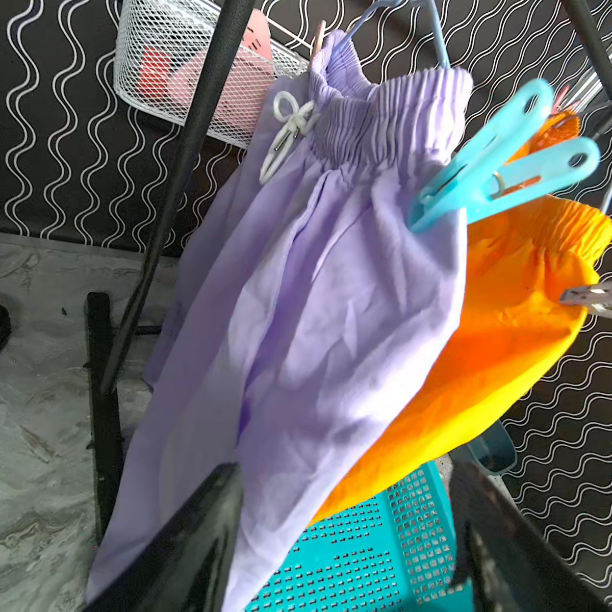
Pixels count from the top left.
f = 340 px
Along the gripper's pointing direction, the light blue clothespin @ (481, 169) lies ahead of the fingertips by 9 centimetres.
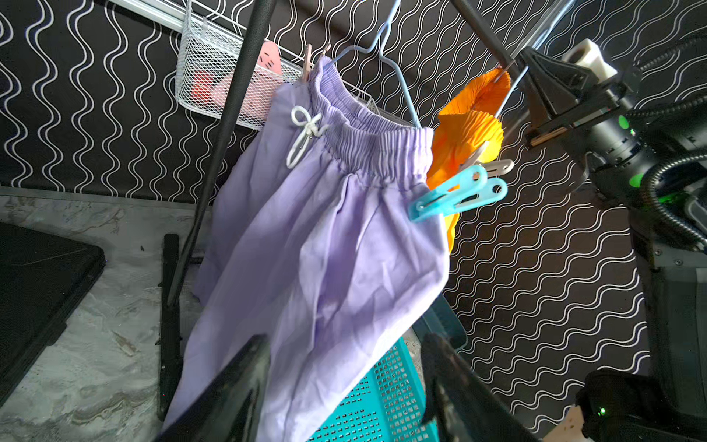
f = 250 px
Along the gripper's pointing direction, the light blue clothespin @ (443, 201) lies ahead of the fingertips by 12 centimetres.
